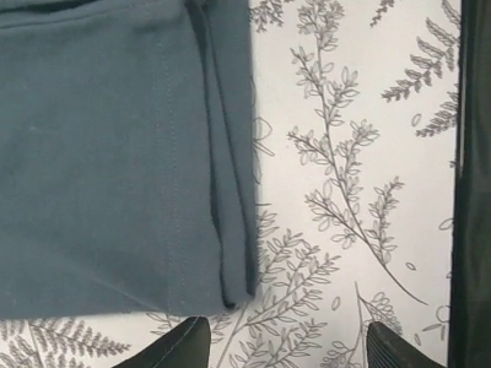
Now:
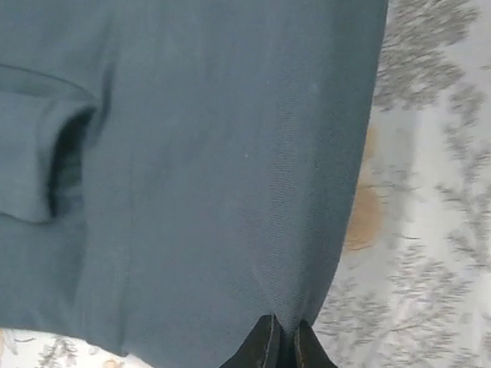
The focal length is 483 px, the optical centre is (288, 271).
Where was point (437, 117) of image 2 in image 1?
[284, 39]
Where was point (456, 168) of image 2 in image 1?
[311, 109]
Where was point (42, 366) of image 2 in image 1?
out of view
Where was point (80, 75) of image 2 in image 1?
out of view
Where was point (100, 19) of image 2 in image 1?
out of view
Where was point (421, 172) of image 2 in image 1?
[267, 116]
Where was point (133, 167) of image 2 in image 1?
out of view
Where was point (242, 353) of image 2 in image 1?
on the gripper
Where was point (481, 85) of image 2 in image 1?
out of view
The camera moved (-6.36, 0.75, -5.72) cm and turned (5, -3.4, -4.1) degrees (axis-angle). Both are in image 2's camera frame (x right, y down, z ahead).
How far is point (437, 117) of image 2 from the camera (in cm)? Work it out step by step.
Match in image 1: (284, 39)
Lens distortion: small
With the camera's turn undone = (284, 39) rotated by (-5, 3.4, 4.1) degrees = (327, 90)
Parallax in x = 327 - 437 = -110 px
Pixels from centre = 327 - 288 = 39 px
Depth = (focal length · move right - pixels from centre · move ahead) / parallax = (483 · (-6.36) - 39 · (-5.72)) / (-110) = (-3071.88 - (-223.08)) / (-110) = -2848.8 / (-110) = 25.9 cm
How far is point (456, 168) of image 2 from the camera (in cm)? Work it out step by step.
Match in image 1: (311, 109)
Lens distortion: small
With the camera's turn undone = (311, 109) rotated by (-5, 3.4, 4.1) degrees = (349, 157)
Parallax in x = 349 - 456 = -107 px
Pixels from centre = 349 - 288 = 61 px
Depth = (focal length · move right - pixels from centre · move ahead) / parallax = (483 · (-6.36) - 61 · (-5.72)) / (-107) = (-3071.88 - (-348.92)) / (-107) = -2722.96 / (-107) = 25.4 cm
